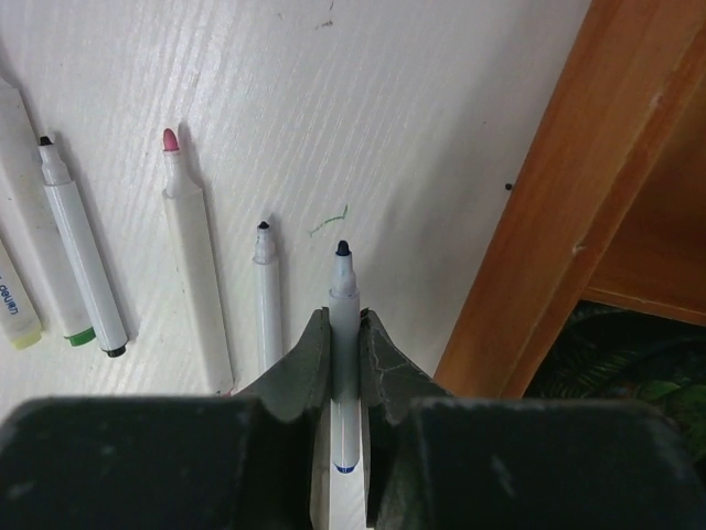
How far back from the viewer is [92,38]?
4.78 inches

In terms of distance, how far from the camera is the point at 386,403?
0.07 m

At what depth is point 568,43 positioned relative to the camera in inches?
4.53

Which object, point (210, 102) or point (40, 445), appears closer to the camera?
point (40, 445)

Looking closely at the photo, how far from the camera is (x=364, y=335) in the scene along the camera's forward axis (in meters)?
0.12

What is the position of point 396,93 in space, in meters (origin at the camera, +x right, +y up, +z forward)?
(0.013, 0.050, 0.124)

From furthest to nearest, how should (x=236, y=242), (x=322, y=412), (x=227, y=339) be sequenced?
(x=227, y=339), (x=236, y=242), (x=322, y=412)

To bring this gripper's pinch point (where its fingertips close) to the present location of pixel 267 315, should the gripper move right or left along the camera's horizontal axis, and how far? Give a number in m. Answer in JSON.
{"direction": "left", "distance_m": 0.029}

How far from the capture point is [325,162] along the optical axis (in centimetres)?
13.5

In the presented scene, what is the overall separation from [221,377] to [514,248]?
12.3cm

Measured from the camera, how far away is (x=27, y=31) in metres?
0.12

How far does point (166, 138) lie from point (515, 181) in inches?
4.23

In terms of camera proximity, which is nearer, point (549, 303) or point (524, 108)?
point (549, 303)

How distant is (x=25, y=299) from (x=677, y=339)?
0.706 feet

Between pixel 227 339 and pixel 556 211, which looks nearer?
pixel 556 211

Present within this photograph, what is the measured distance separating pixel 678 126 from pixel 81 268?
19.5cm

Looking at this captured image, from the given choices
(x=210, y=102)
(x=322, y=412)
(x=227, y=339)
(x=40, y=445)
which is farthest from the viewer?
(x=227, y=339)

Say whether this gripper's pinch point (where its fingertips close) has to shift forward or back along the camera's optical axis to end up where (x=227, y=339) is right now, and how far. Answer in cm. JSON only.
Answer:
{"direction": "forward", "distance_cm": 2.2}

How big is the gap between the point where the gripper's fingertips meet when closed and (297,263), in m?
0.03

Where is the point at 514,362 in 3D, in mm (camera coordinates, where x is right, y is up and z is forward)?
(41, -24, 108)

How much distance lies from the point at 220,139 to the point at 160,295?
6.7cm

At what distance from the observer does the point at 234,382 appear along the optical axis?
182 millimetres

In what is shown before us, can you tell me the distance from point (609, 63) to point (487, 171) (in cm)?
4.4

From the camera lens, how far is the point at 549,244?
103 mm

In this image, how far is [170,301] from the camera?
0.17 meters

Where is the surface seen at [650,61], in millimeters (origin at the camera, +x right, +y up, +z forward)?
(56, 39, 81)

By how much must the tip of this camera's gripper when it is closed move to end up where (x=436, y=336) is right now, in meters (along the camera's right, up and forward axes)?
(0.034, -0.010, 0.015)
